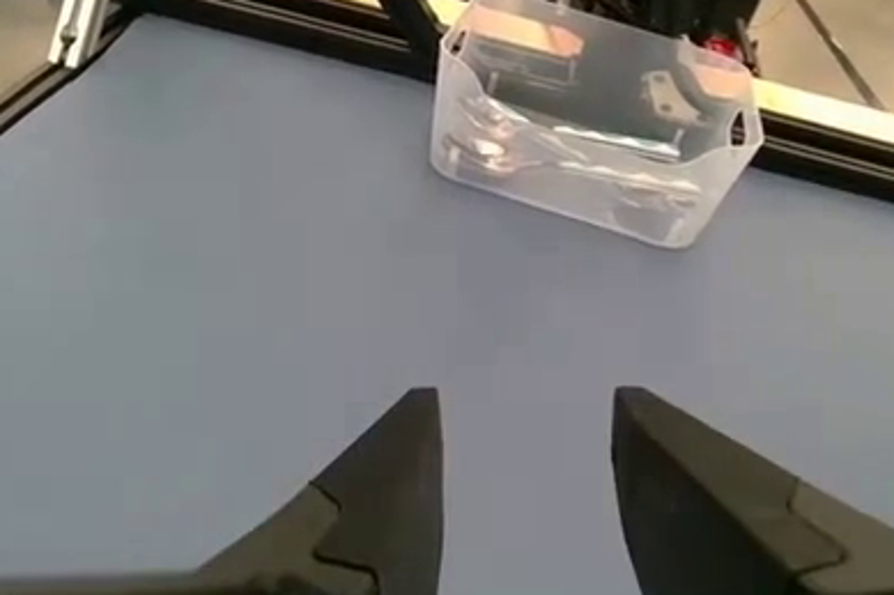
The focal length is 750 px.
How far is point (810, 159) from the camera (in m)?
0.575
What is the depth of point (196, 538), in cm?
27.1
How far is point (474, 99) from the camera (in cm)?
44.3
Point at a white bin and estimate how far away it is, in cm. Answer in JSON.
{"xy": [596, 116], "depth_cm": 54.2}
